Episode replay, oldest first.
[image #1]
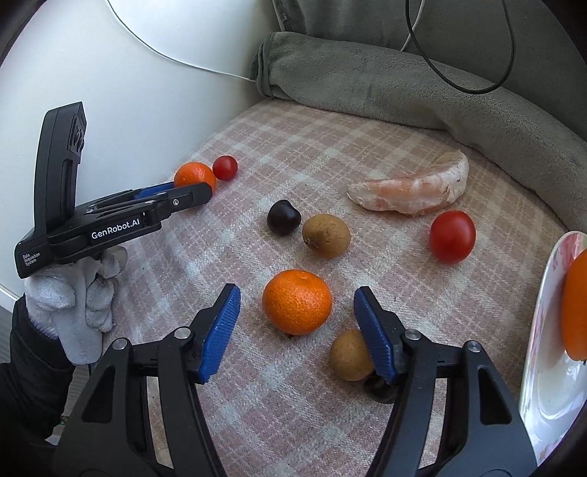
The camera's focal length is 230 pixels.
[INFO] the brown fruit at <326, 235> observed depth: 13.0 cm
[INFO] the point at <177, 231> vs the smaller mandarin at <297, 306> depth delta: 8.5 cm
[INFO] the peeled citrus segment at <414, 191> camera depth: 13.2 cm
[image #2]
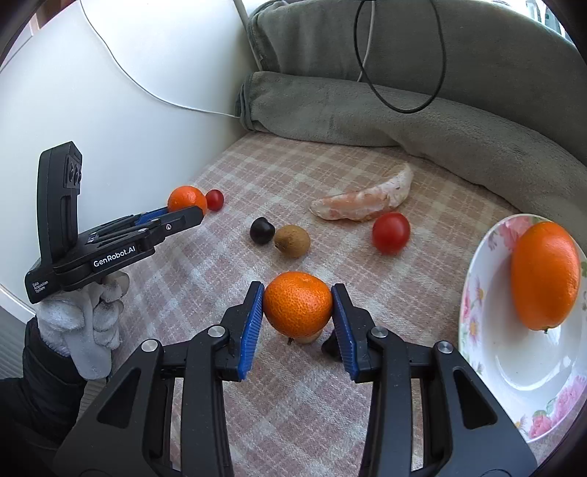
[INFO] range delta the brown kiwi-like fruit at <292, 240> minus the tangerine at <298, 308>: 7.9 cm
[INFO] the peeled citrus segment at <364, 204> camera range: 18.6 cm
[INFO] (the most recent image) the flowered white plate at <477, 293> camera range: 10.7 cm
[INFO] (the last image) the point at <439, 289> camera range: 14.3 cm
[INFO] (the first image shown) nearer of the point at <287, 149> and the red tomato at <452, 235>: the red tomato at <452, 235>
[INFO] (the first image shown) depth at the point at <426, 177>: 13.0 cm
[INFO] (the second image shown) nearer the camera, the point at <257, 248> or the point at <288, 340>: the point at <288, 340>
